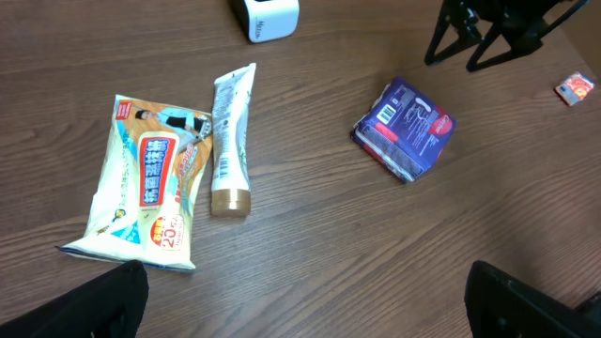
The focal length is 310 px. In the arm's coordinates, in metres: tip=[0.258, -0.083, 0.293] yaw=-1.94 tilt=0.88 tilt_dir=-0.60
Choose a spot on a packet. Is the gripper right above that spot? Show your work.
Packet: pixel (138, 229)
Where the gripper would land: (231, 290)
Gap right in the image ≈ -0.108 m
Gap up in the image ≈ 0.060 m
Image right, in the arm's axes = (cos(yaw), sin(yaw)) = (cos(-1.94), sin(-1.94)) = (-0.361, -0.933)
Image up, in the arm's axes = (-sin(yaw), cos(yaw)) = (0.933, -0.361)
Move = gap right · image right + gap up · image up = -0.108 · (-0.361, -0.933) + 0.060 · (0.933, -0.361) = (0.095, 0.079) m
New position = tip + move = (0.258, -0.083) + (0.095, 0.079) = (0.353, -0.004) m
Length of the move = √(0.095² + 0.079²) = 0.124 m
Lined up (within 0.02 m)? 0.124 ≥ 0.02, so no
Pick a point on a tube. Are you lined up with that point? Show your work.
Tube: pixel (230, 188)
Where the gripper would land: (231, 290)
Gap right in the image ≈ -0.015 m
Gap up in the image ≈ 0.112 m
Image right, in the arm's axes = (cos(yaw), sin(yaw)) = (cos(-1.94), sin(-1.94)) = (-0.361, -0.933)
Image up, in the arm's axes = (-sin(yaw), cos(yaw)) = (0.933, -0.361)
Move = gap right · image right + gap up · image up = -0.015 · (-0.361, -0.933) + 0.112 · (0.933, -0.361) = (0.110, -0.026) m
New position = tip + move = (0.258, -0.083) + (0.110, -0.026) = (0.368, -0.109) m
Length of the move = √(0.110² + (-0.026)²) = 0.113 m
Lined up (within 0.02 m)? 0.113 ≥ 0.02, so no
